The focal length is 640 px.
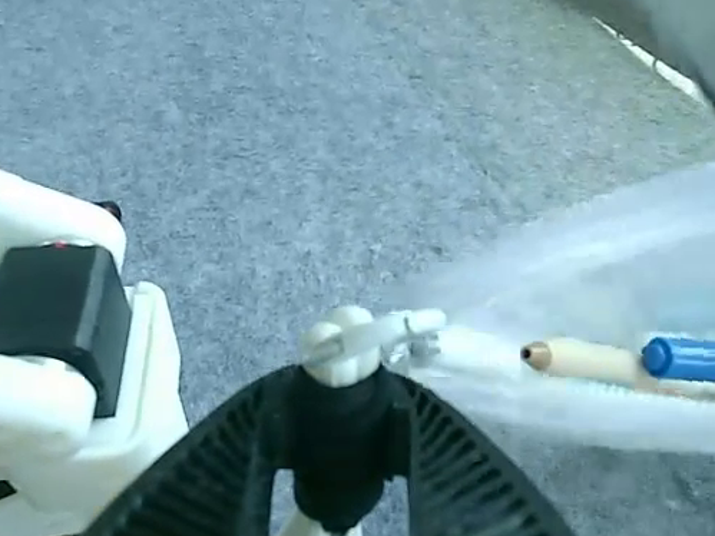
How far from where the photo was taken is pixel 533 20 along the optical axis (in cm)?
50.2

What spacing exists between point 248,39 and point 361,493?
1.312 ft

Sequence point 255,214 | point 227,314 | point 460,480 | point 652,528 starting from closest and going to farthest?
1. point 460,480
2. point 652,528
3. point 227,314
4. point 255,214

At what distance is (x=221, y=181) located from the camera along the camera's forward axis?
35.3 cm

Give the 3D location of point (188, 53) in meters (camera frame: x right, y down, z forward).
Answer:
(-0.113, -0.144, 0.437)

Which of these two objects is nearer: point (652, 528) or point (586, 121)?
point (652, 528)

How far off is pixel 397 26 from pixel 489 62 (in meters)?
0.077

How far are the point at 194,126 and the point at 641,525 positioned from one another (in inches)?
12.05

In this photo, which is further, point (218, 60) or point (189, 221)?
point (218, 60)

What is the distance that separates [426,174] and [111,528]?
30.7 cm

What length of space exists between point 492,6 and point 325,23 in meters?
0.140

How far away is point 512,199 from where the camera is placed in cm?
35.7

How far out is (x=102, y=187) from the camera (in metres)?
0.344

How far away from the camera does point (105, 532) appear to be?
8.0 cm

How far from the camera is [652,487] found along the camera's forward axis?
0.811 ft

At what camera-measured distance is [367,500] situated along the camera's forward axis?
11.9cm

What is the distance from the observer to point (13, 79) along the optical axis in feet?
1.330

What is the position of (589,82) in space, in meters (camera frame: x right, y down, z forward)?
(0.162, -0.129, 0.446)

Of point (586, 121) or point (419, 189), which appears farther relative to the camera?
point (586, 121)

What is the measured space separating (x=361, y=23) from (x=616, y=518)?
0.378 m

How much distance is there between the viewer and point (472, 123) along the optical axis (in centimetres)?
40.3

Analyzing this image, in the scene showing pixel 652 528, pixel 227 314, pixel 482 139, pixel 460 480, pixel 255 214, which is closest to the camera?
pixel 460 480

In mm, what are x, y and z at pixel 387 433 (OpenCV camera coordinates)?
(5, 29, 114)
